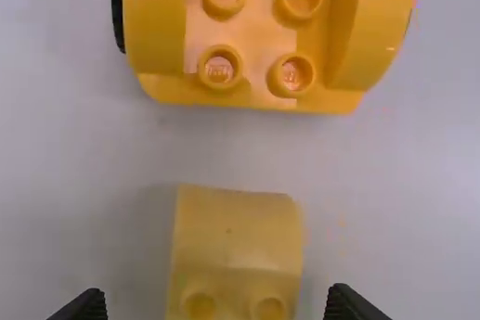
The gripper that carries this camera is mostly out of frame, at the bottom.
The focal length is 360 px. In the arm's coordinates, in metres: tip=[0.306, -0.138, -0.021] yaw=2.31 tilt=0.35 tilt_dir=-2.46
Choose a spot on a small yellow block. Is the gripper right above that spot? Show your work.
Small yellow block: at (231, 264)
Where the gripper would land: (217, 306)
Offset right in the picture ≈ 0.002 m
Offset up in the picture ≈ 0.016 m
Picture right, in the arm's axes = (cos(yaw), sin(yaw)) = (cos(2.31), sin(2.31)) = (-0.674, 0.739)
Picture up, in the arm's axes = (-sin(yaw), cos(yaw)) = (-0.739, -0.674)
Move = offset right * picture right + offset up * picture up = 0.002 * (-0.674, 0.739) + 0.016 * (-0.739, -0.674) = (-0.013, -0.009) m
New position = tip + move = (0.306, -0.138) + (-0.013, -0.009) = (0.293, -0.147) m
Distance to move = sqrt((-0.013)^2 + (-0.009)^2) = 0.016 m
Lined up (within 0.02 m)? 0.016 < 0.02, so yes
